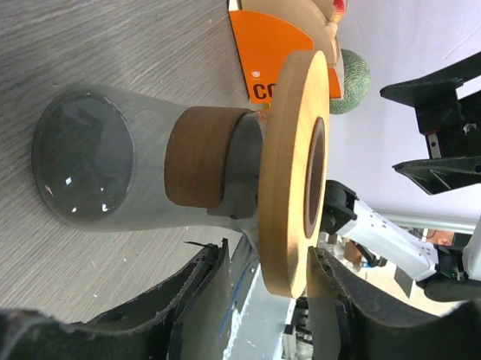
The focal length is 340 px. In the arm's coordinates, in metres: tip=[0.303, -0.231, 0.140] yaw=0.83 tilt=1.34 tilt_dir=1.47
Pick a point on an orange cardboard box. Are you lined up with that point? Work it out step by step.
Orange cardboard box: pixel (265, 38)
Spot straight below the gripper: (40, 225)
Offset right in the image ≈ 0.282 m
Offset up in the image ≈ 0.148 m
Image right, in the arm's axes = (cos(yaw), sin(yaw)) = (cos(0.83), sin(0.83)) = (0.675, 0.738)
Image up, in the arm's axes = (-sin(yaw), cos(yaw)) = (-0.738, 0.675)
Move = offset right × image right + offset up × image up = 0.282 × (0.675, 0.738) + 0.148 × (-0.738, 0.675) = (0.081, 0.308) m
Goal = tip + move = (0.303, -0.231) + (0.081, 0.308) = (0.384, 0.077) m
Distance to move = √(0.081² + 0.308²) = 0.318 m
Lined up (within 0.02 m)? 0.318 ≥ 0.02, so no
